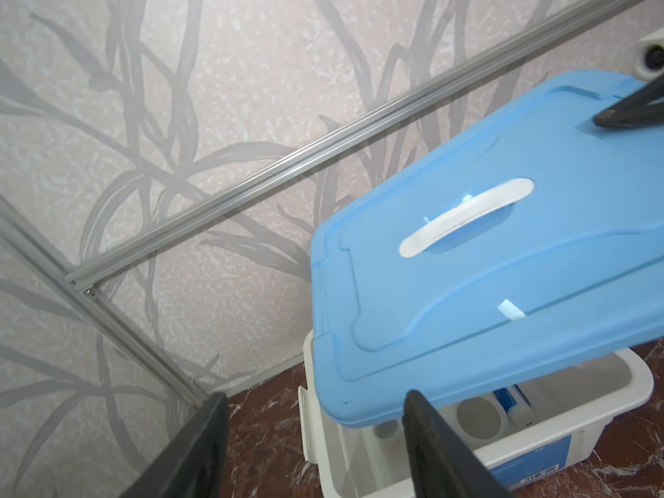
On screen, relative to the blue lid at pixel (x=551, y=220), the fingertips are lower.
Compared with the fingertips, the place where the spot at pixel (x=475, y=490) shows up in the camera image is lower.
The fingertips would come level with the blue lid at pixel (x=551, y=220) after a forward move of 13.3 cm.
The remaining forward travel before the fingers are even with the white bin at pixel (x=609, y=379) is 13.1 cm.
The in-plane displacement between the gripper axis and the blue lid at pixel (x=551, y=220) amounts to 17.9 cm right and 1.1 cm up.
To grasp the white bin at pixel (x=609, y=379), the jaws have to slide right.
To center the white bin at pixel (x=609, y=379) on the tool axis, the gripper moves 29.8 cm right and 14.9 cm down.
